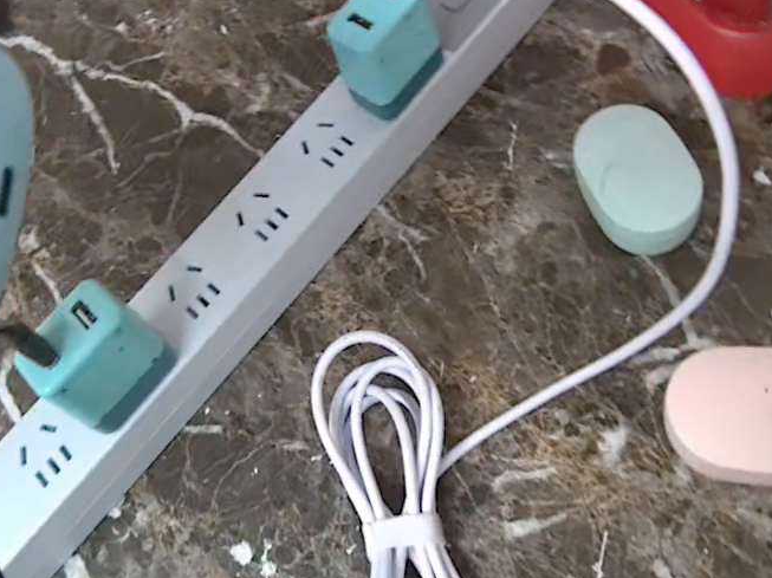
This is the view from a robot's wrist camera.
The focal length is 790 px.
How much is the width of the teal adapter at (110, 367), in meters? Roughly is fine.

0.05

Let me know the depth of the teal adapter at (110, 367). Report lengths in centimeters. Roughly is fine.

29

